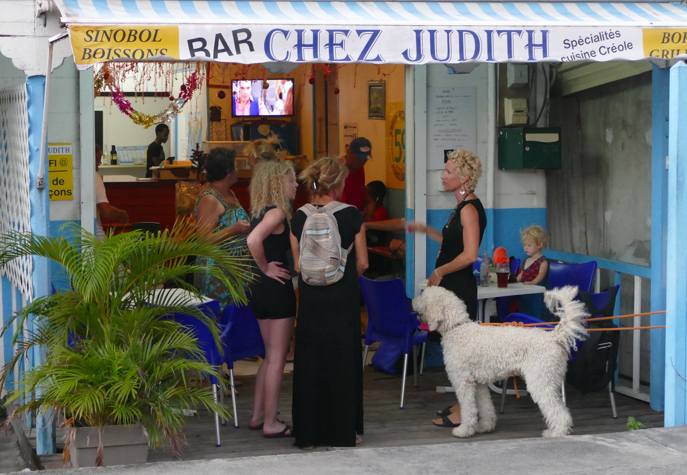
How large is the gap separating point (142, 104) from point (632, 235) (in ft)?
65.1

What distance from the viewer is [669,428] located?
23.9ft

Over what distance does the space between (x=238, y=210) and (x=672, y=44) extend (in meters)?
3.11

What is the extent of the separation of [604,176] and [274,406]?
3.79 m

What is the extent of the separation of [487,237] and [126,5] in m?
4.87

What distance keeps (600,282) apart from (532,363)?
3.37m

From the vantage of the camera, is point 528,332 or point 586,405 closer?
point 528,332

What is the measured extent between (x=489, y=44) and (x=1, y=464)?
310 centimetres

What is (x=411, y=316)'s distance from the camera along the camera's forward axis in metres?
10.1

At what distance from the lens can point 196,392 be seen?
7.13 meters

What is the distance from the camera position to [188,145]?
29.8m

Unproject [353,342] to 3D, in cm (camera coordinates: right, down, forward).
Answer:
(5, 54, 827)

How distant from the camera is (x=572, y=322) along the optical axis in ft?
26.3

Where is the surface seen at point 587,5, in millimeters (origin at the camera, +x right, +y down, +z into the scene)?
(1403, -1338, 9266)

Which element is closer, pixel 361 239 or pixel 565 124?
pixel 361 239

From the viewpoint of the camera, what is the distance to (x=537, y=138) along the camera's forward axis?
466 inches

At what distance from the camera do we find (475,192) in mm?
12148

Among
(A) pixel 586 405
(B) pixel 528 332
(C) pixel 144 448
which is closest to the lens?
(C) pixel 144 448

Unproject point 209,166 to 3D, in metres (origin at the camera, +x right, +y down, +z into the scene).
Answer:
(-0.83, -0.44, 10.02)

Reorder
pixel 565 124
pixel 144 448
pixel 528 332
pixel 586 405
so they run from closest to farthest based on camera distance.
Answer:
pixel 144 448
pixel 528 332
pixel 586 405
pixel 565 124

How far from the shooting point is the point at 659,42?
8219 millimetres

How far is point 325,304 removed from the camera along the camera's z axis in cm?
821
